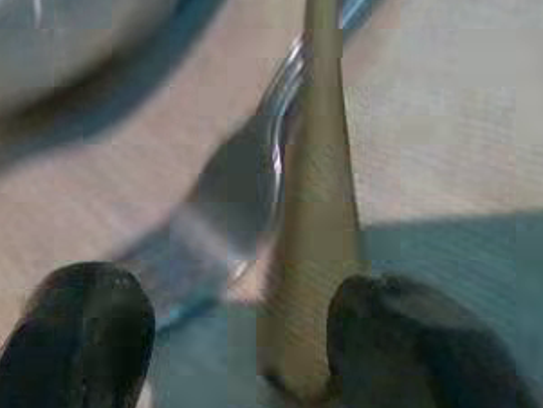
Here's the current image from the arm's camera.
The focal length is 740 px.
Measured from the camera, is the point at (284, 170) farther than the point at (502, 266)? Yes.
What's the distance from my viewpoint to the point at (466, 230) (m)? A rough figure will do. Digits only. 0.12
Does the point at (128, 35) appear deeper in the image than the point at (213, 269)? Yes.
